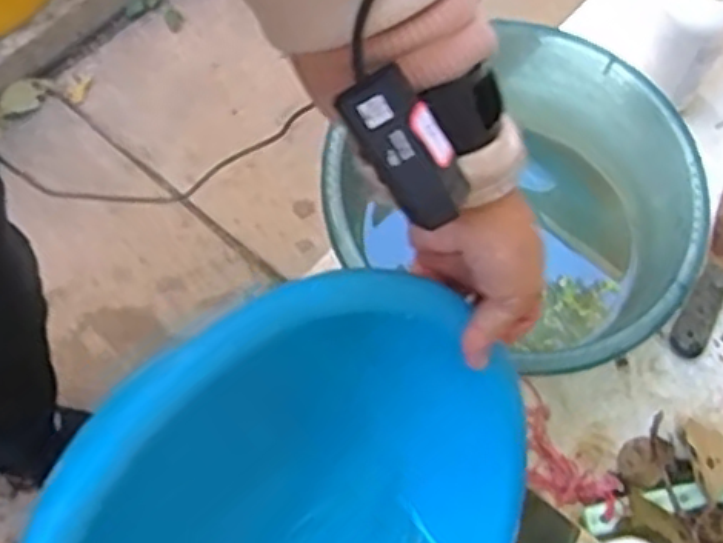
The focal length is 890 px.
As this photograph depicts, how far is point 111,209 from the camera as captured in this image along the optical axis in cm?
123.2

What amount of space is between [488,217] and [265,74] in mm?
935

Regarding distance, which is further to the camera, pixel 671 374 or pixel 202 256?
pixel 202 256

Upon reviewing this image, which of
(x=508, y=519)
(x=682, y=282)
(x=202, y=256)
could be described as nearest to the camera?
(x=508, y=519)

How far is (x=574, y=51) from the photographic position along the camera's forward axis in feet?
2.624

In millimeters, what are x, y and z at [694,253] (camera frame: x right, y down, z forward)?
(271, -15, 716)

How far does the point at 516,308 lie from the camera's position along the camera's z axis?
1.523 feet

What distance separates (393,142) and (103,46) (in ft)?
3.590

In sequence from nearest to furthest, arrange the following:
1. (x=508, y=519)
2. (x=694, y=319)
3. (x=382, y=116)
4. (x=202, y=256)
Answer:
(x=382, y=116) < (x=508, y=519) < (x=694, y=319) < (x=202, y=256)

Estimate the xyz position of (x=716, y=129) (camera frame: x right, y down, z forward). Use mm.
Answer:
(354, -141, 876)

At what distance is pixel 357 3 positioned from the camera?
0.377 m

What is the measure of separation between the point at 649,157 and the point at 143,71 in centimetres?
84.0

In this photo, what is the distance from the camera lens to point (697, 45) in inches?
30.24

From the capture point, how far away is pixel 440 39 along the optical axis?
39.8cm

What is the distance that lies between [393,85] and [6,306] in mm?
407

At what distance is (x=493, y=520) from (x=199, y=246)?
29.08 inches

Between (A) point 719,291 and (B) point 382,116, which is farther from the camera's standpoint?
(A) point 719,291

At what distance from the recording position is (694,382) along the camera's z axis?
77.3cm

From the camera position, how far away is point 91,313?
1.168 m

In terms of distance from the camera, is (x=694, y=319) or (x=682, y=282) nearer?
(x=682, y=282)

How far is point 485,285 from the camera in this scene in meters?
0.459

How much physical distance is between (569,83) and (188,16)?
0.758 m

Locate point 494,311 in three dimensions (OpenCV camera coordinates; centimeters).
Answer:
(7.1, 2.1, 47.2)
